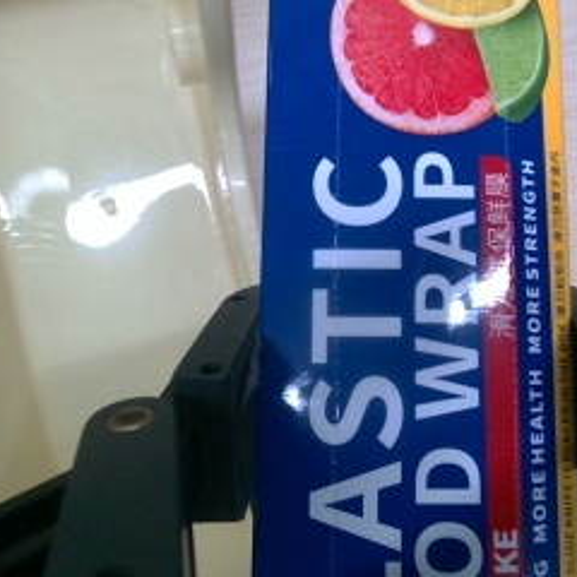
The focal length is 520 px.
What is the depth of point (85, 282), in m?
0.334
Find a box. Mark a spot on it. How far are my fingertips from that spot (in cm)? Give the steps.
Where the fingertips would meet: at (400, 323), depth ≈ 11.4 cm
Box: at (417, 474), depth ≈ 8.2 cm
Ahead = object depth - fingertip depth = 8.2 - 11.4 = -3.2 cm
Right of the fingertips ≈ 0.0 cm
Down from the fingertips ≈ 2.2 cm
Distance = √(ahead² + right² + down²) = √((-3.2)² + 0.0² + 2.2²) = 3.9 cm
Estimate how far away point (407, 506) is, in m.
0.081
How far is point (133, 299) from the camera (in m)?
0.341
